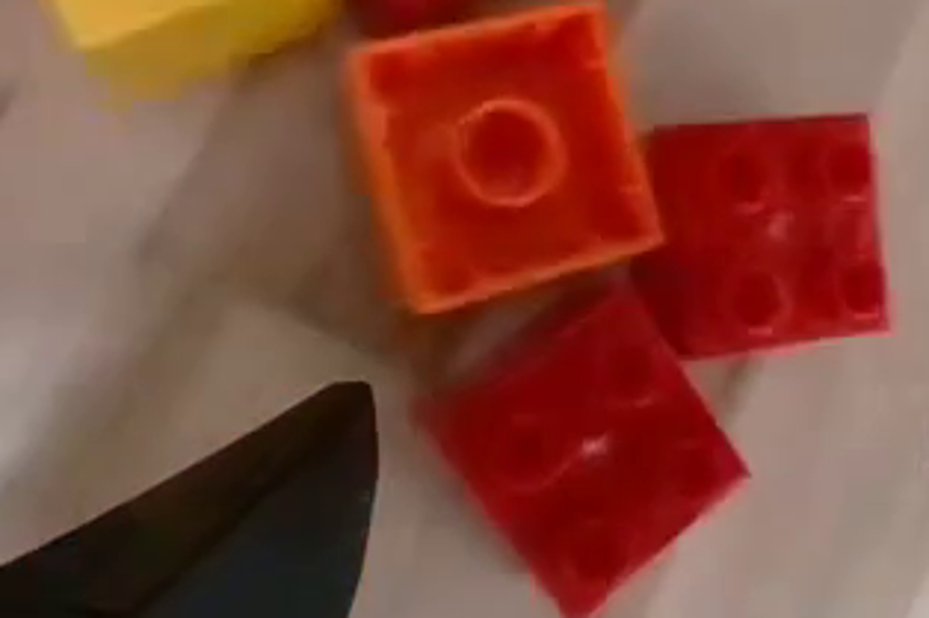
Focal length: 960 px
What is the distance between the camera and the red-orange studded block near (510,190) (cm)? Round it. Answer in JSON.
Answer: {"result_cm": 12}
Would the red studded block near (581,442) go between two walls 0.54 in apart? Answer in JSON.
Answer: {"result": false}
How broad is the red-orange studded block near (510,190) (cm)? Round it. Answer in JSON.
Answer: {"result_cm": 3}
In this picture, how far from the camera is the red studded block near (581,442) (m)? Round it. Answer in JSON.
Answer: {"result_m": 0.12}
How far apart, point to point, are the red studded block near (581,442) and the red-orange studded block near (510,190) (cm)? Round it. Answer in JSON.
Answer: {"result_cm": 3}
